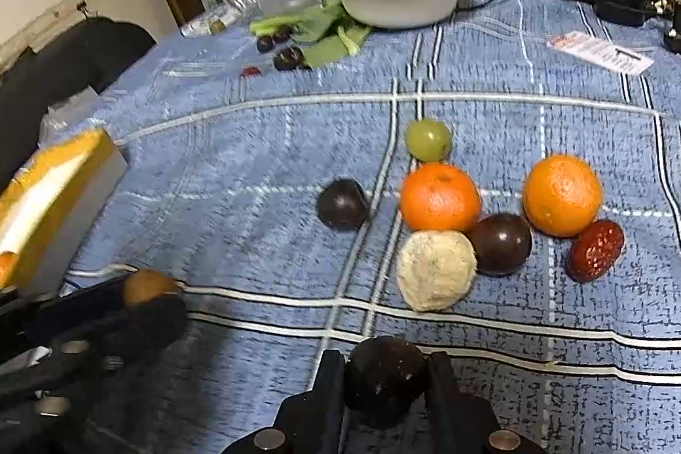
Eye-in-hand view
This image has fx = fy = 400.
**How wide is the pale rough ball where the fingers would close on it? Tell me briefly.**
The pale rough ball is roughly 0.032 meters across.

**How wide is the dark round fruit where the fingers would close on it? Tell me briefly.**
The dark round fruit is roughly 0.023 meters across.

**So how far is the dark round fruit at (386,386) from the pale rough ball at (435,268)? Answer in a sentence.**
As the crow flies, the dark round fruit to the pale rough ball is 0.055 meters.

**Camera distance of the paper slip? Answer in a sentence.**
The camera is separated from the paper slip by 0.266 meters.

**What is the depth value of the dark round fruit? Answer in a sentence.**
The distance from the camera to the dark round fruit comes out to 0.105 meters.

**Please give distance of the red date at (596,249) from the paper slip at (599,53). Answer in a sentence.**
The vector from the red date to the paper slip has a length of 0.229 meters.

